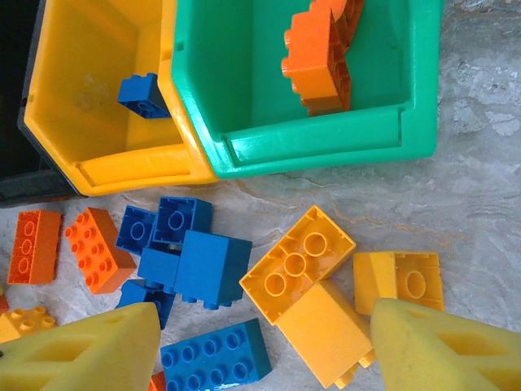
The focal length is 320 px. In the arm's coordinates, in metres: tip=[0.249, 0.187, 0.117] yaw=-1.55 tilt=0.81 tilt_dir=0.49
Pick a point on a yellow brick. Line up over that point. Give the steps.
Yellow brick: at (321, 325)
Spot straight below the gripper: (327, 301)
Gap right in the image ~ -0.004 m
Gap up in the image ~ -0.011 m
Image right, in the arm's axes = (cos(yaw), sin(yaw)) = (cos(-1.55), sin(-1.55)) = (0.021, -1.000)
Image up, in the arm's axes = (-sin(yaw), cos(yaw)) = (1.000, 0.021)
Move = gap right * image right + gap up * image up = -0.004 * (0.021, -1.000) + (-0.011) * (1.000, 0.021) = (-0.011, 0.004) m
Goal = tip + move = (0.249, 0.187) + (-0.011, 0.004) = (0.238, 0.191) m
Distance to move = sqrt((-0.011)**2 + 0.004**2) = 0.012 m
Lined up before the move (within 0.02 m)? 0.012 < 0.02, so yes
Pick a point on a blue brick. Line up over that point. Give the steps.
Blue brick: at (229, 358)
Spot straight below the gripper: (327, 301)
Gap right in the image ~ -0.063 m
Gap up in the image ~ -0.033 m
Image right, in the arm's axes = (cos(yaw), sin(yaw)) = (cos(-1.55), sin(-1.55)) = (0.021, -1.000)
Image up, in the arm's axes = (-sin(yaw), cos(yaw)) = (1.000, 0.021)
Move = gap right * image right + gap up * image up = -0.063 * (0.021, -1.000) + (-0.033) * (1.000, 0.021) = (-0.034, 0.062) m
Goal = tip + move = (0.249, 0.187) + (-0.034, 0.062) = (0.215, 0.249) m
Distance to move = sqrt((-0.034)**2 + 0.062**2) = 0.071 m
Lined up before the move (within 0.02 m)? 0.071 >= 0.02, so no
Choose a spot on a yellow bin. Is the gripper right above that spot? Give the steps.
Yellow bin: at (98, 42)
Spot straight below the gripper: (327, 301)
Gap right in the image ~ -0.168 m
Gap up in the image ~ 0.200 m
Image right, in the arm's axes = (cos(yaw), sin(yaw)) = (cos(-1.55), sin(-1.55)) = (0.021, -1.000)
Image up, in the arm's axes = (-sin(yaw), cos(yaw)) = (1.000, 0.021)
Move = gap right * image right + gap up * image up = -0.168 * (0.021, -1.000) + 0.200 * (1.000, 0.021) = (0.196, 0.172) m
Goal = tip + move = (0.249, 0.187) + (0.196, 0.172) = (0.445, 0.359) m
Distance to move = sqrt(0.196**2 + 0.172**2) = 0.261 m
Lined up (within 0.02 m)? 0.261 >= 0.02, so no
